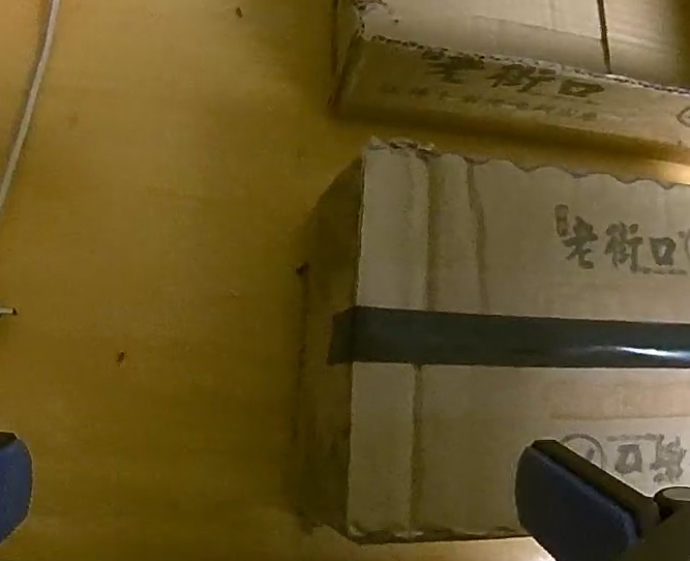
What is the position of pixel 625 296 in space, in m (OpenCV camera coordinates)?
(0.103, 0.006, 0.270)

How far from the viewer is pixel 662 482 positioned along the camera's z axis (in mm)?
262

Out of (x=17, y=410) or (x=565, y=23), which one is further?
(x=565, y=23)

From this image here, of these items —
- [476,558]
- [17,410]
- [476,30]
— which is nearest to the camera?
[17,410]

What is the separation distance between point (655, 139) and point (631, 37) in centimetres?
7.2

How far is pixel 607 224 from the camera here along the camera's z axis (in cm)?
27.3

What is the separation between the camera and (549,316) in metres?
0.262

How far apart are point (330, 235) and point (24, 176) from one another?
0.453 ft

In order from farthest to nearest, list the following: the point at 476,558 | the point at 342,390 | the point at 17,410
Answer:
the point at 476,558, the point at 17,410, the point at 342,390

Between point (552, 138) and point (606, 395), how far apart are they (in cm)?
14.7

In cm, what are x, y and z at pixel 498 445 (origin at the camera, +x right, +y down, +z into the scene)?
(5.1, 5.5, 24.9)

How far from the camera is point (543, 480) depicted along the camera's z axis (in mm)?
130

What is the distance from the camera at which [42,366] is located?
302mm

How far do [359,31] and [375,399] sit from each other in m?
0.134

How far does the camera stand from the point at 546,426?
10.03 inches

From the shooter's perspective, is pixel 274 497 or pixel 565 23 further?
pixel 565 23

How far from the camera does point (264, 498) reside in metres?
0.314

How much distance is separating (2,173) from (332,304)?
0.158 metres

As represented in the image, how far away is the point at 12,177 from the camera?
0.312 m

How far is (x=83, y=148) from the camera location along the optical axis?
0.320 meters

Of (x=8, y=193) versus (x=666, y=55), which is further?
(x=666, y=55)

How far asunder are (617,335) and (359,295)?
3.83 inches

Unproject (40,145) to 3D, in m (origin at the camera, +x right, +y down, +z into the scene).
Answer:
(-0.133, -0.059, 0.316)
